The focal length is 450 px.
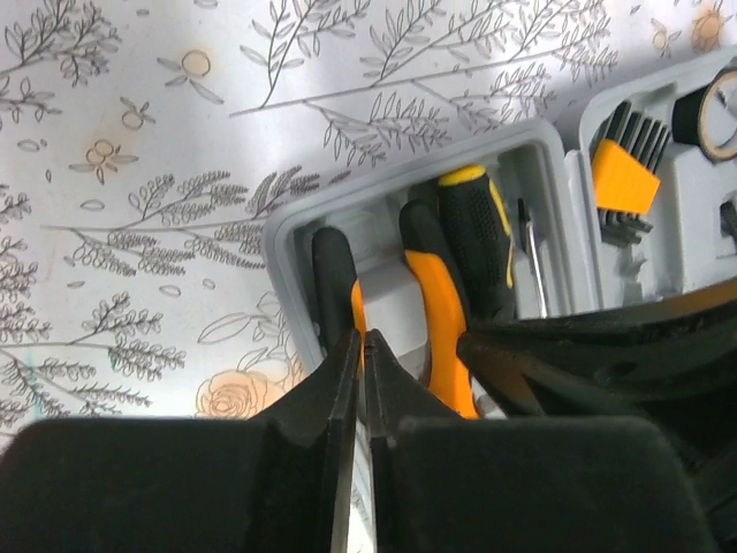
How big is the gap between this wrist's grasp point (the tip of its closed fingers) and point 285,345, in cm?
4.1

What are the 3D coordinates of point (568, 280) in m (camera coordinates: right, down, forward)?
(0.083, -0.001, 0.188)

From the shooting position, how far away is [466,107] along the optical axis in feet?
0.589

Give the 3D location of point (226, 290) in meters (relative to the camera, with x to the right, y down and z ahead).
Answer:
(-0.053, 0.003, 0.164)

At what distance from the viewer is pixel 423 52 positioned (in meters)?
0.168

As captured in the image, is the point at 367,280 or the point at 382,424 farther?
the point at 367,280

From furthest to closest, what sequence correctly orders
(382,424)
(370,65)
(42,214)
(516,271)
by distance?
(516,271) > (370,65) > (42,214) > (382,424)

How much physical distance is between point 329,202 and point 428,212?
1.50 inches

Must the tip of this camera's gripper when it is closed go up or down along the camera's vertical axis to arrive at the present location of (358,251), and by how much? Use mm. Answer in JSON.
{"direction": "up", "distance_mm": 30}

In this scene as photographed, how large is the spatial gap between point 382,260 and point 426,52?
0.081m

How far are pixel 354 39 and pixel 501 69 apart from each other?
63 mm

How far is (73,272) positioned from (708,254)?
0.283m

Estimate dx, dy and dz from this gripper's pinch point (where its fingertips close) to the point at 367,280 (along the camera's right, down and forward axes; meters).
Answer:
(0.003, -0.019, 0.020)

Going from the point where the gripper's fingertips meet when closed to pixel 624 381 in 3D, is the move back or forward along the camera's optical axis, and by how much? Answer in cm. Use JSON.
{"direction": "back", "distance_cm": 5.6}

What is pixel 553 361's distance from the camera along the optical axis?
4.66 inches

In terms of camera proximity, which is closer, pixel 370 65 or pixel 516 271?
pixel 370 65

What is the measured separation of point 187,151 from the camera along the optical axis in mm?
150

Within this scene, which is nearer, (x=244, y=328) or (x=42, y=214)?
(x=42, y=214)

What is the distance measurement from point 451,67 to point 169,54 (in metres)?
0.102

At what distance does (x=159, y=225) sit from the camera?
0.152 m

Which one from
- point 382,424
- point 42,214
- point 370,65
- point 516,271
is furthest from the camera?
point 516,271

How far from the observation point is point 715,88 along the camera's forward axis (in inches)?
7.82

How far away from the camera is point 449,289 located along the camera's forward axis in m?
0.164

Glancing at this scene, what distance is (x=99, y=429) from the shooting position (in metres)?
0.034

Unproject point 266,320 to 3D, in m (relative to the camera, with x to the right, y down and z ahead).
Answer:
(-0.040, 0.015, 0.172)

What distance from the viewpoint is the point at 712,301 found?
0.100m
